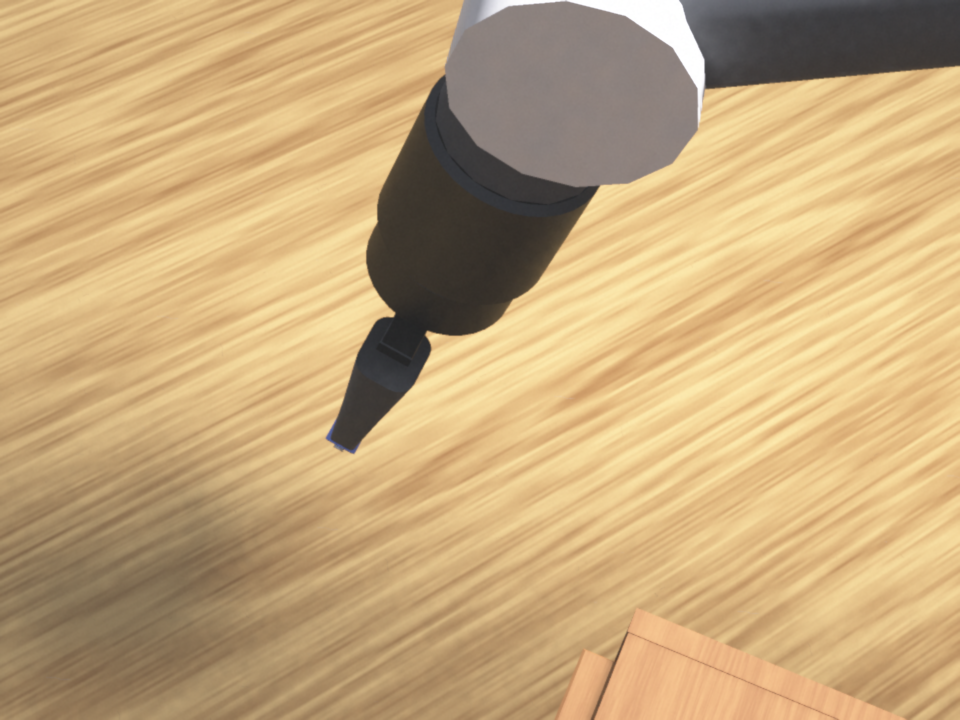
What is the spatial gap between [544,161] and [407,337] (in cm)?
13.2

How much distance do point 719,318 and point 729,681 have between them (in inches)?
18.82

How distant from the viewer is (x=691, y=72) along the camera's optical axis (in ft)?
2.000

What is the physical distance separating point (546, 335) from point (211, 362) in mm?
183

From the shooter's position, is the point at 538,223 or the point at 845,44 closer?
the point at 845,44

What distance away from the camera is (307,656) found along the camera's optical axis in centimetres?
96.2

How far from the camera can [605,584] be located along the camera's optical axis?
1.007 m

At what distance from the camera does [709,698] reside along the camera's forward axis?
65.4 centimetres

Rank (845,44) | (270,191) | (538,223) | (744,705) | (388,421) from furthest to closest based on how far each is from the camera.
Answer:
(270,191) > (388,421) > (538,223) > (744,705) > (845,44)

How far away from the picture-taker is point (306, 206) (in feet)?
3.679

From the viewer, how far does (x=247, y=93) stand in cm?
116.4

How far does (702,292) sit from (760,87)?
0.170 m

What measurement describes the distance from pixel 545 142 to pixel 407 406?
0.423m

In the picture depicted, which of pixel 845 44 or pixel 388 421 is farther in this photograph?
pixel 388 421

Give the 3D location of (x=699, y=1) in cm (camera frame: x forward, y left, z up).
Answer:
(60.9, -6.7, 11.0)

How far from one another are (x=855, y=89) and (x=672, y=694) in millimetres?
667

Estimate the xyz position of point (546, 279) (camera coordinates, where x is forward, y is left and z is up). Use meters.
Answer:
(1.115, -0.037, 0.045)

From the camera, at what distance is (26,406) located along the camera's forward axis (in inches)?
40.18

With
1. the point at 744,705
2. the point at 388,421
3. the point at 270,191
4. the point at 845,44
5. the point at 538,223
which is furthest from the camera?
the point at 270,191

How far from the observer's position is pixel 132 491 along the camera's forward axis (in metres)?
1.001

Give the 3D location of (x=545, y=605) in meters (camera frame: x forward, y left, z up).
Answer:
(0.996, -0.033, -0.123)

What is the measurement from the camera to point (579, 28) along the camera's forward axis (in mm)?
602
